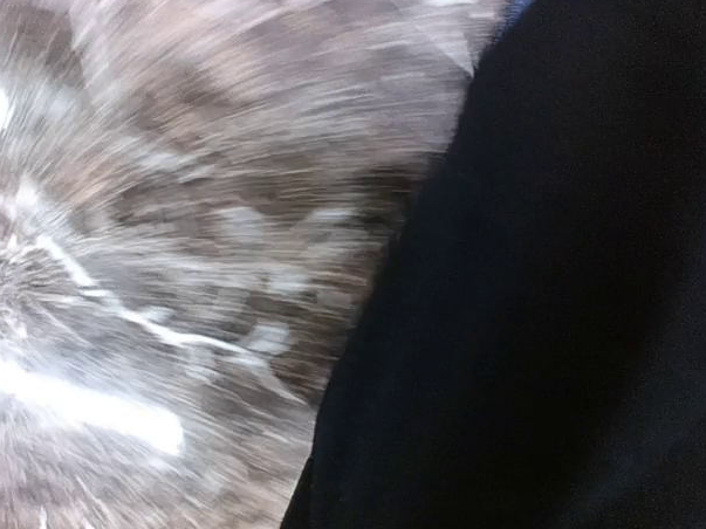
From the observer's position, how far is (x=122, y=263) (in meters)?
0.18

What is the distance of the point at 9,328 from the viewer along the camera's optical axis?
15.1 centimetres

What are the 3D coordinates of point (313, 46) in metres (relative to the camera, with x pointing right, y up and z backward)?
(-0.021, 0.120, -0.198)

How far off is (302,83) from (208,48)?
0.177ft

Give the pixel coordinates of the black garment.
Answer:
[556, 279]

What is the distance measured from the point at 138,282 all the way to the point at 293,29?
157 millimetres

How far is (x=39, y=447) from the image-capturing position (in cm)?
16.4

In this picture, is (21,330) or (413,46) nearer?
(21,330)

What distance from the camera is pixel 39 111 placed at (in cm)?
14.1

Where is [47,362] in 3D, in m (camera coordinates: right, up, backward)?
(-0.159, -0.051, -0.163)

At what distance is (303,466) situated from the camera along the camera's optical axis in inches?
9.72

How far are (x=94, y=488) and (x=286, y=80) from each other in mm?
266

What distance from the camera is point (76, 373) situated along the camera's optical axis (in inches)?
6.75

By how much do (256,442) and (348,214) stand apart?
15.1 centimetres

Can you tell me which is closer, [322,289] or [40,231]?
[40,231]

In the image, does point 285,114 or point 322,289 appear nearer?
point 285,114

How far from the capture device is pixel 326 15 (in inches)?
7.78

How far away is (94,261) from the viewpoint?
16.8 cm
